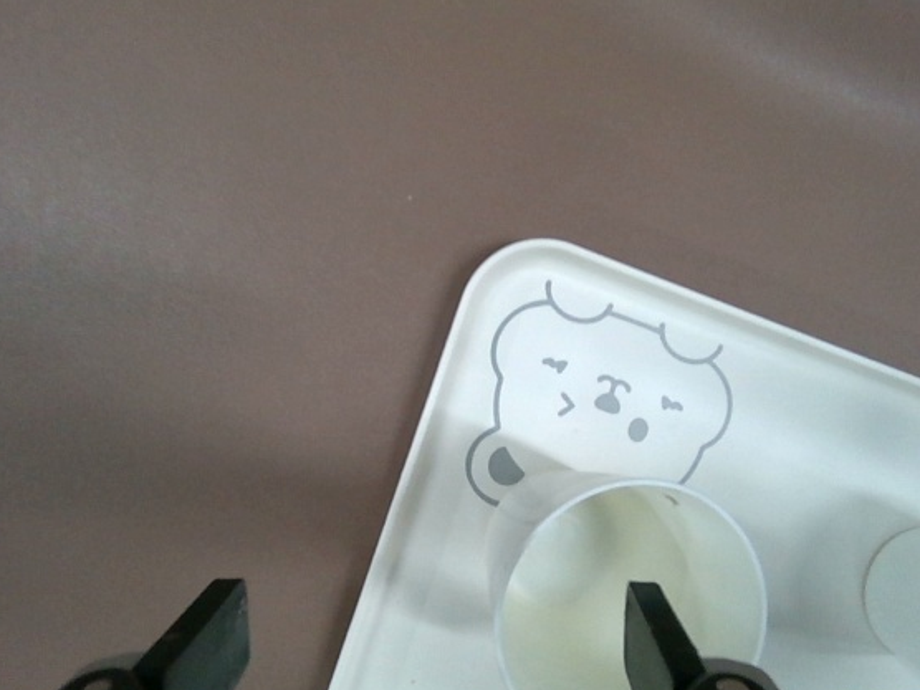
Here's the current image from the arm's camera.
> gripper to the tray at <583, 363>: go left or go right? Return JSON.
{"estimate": "right"}
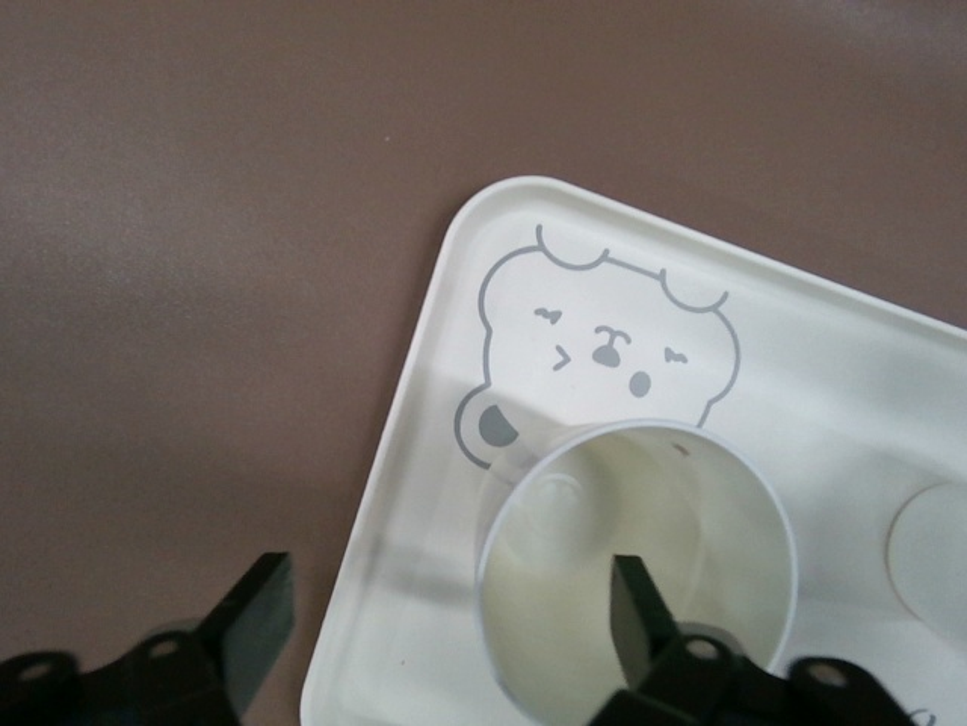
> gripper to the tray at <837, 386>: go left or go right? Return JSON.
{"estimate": "right"}
